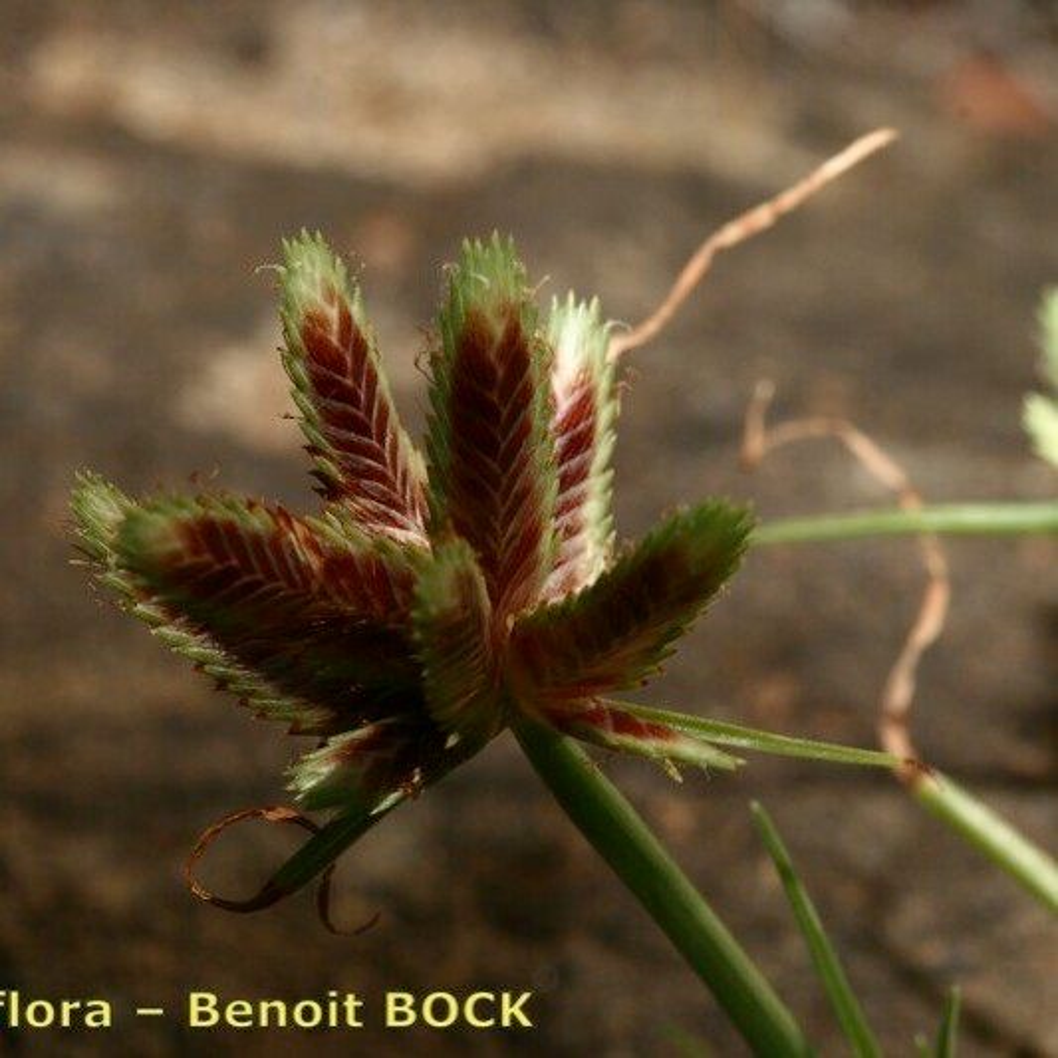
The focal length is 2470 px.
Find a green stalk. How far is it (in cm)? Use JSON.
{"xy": [661, 892], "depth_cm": 5.8}
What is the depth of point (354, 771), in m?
0.055
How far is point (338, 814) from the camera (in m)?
0.055
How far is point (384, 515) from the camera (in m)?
0.057
